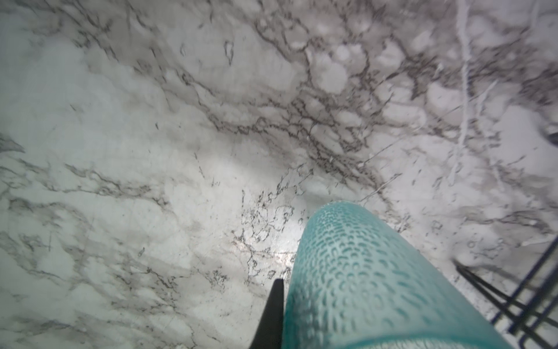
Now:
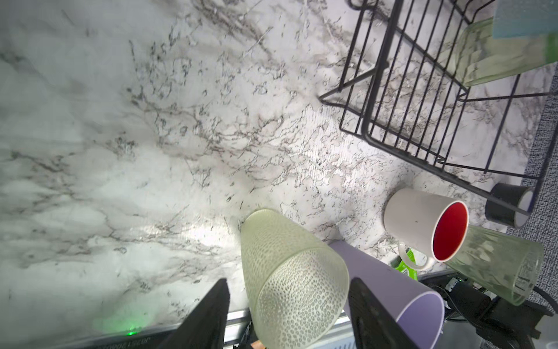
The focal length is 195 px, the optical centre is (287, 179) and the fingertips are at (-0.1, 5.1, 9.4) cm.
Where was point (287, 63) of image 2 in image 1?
[413, 216]
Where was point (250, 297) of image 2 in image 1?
out of view
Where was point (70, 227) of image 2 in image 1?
[167, 331]
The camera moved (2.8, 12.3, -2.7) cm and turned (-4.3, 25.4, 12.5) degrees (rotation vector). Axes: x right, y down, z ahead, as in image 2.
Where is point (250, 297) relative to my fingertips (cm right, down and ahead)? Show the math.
In image 1: out of view, so can't triangulate
Estimated depth: about 13.8 cm
Right of the camera: about -2.6 cm
Down from the camera: about 7.8 cm
Offset = (right, down, depth) - fingertips = (-2.6, 7.8, 13.8) - (-0.1, 5.1, 9.4) = (-2.5, 2.7, 4.4) cm
Would closing now pinch that exact spot? no
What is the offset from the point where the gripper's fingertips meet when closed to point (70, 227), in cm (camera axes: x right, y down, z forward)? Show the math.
In image 1: (167, 331)
Lens distortion: small
With the camera's turn undone = (167, 331) rotated by (4.3, -25.4, -12.5) degrees = (69, 410)
Disparity in y = 410 - 227 = 183 px
Pixels from centre = 410 - 179 = 231 px
Depth = (focal length * move down - pixels from centre * move ahead) / disparity = (195 * 12.3 - 231 * (-2.7)) / 183 = (2398.5 - (-623.7)) / 183 = 3022.2 / 183 = 16.5 cm
Right of the camera: about -18.4 cm
Down from the camera: about 3.8 cm
Offset = (right, down, depth) - fingertips = (-18.4, 3.8, 16.5) - (-0.1, 5.1, 9.4) = (-18.3, -1.3, 7.1) cm
Would closing now pinch that exact spot? no
